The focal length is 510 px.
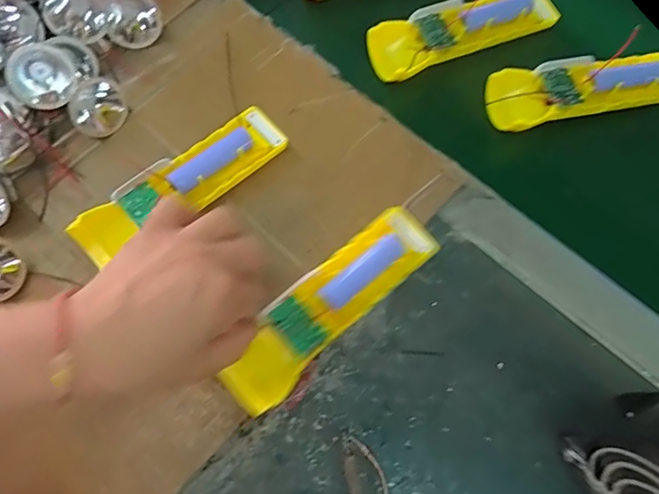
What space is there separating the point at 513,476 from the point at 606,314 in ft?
0.416

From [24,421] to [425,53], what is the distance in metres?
0.383

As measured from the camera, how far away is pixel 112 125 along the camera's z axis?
0.398m

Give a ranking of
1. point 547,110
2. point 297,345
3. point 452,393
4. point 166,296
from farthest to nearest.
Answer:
1. point 547,110
2. point 452,393
3. point 297,345
4. point 166,296

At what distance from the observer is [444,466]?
330mm

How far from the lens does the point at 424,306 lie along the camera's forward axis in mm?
361

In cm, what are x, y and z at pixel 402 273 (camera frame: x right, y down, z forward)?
(4.9, 1.8, 34.1)

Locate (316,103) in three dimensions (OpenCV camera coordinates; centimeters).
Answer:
(-1.0, -11.4, 40.4)

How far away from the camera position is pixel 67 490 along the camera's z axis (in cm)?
31.9

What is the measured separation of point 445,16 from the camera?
0.406m

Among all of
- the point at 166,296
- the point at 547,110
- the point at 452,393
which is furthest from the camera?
the point at 547,110

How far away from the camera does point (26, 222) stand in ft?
1.222

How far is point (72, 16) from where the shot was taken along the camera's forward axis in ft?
1.223

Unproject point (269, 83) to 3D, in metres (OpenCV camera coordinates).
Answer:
(-0.048, -0.130, 0.405)

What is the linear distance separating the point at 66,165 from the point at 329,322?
241 millimetres

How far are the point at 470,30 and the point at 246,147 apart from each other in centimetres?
20.2

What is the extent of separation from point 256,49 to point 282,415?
0.286 m

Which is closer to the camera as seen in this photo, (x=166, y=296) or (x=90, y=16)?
(x=166, y=296)

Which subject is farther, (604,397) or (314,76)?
(314,76)

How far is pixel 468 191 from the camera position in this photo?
14.88 inches

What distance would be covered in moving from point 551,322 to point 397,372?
0.112 metres

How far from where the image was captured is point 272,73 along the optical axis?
1.342 ft

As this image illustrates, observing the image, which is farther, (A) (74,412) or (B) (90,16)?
(B) (90,16)
